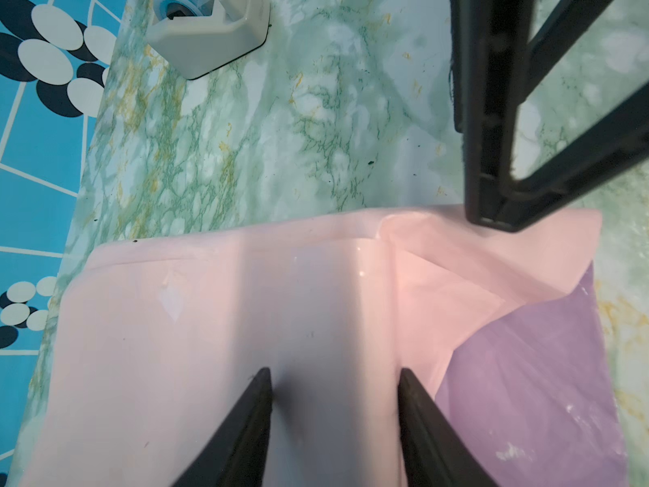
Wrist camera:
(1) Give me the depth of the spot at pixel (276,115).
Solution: about 228 mm
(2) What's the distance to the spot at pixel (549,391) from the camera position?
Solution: about 119 mm
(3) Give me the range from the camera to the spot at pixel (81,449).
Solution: about 135 mm
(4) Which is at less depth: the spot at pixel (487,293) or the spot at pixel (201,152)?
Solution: the spot at pixel (487,293)
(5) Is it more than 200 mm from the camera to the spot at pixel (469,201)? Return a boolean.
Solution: false
